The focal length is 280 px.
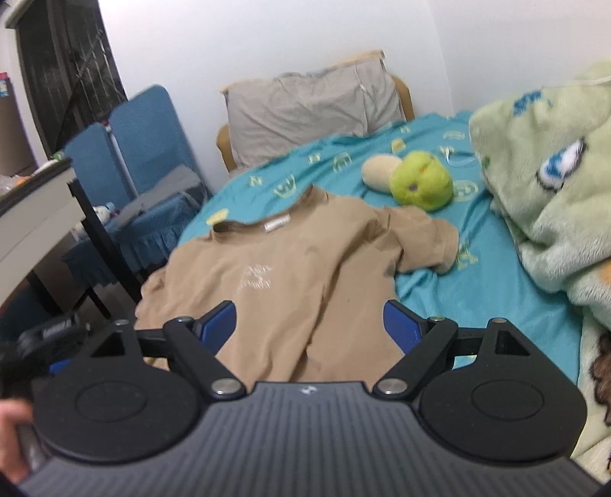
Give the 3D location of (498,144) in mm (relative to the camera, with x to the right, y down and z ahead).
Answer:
(254, -125, 308)

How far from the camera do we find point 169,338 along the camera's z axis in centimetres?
7.7

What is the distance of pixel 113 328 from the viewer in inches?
2.90

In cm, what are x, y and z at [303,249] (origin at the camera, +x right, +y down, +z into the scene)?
(-1.1, 1.7, 42.3)

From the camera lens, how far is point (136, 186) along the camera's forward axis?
124.6 centimetres

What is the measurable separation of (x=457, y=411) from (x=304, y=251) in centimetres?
37.6

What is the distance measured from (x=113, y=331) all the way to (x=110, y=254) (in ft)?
2.897

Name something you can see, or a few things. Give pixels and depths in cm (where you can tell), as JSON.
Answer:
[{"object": "white table", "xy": [34, 213]}, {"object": "teal bedsheet", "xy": [496, 290], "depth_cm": 29.6}, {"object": "pale green blanket", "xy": [553, 183]}, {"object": "tan T-shirt", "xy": [290, 275], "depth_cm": 38.5}, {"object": "grey pillow", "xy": [313, 111], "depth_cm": 95.9}]

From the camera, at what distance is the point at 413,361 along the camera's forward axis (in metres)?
0.066

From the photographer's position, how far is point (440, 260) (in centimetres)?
33.0

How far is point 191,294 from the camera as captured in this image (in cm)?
43.2

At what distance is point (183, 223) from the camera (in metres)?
1.007

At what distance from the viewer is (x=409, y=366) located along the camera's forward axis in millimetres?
65

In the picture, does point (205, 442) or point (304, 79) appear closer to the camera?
point (205, 442)

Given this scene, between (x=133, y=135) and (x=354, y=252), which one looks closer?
(x=354, y=252)

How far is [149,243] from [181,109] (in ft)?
2.122

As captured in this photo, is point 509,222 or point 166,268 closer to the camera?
point 509,222

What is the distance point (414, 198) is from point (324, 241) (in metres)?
0.187
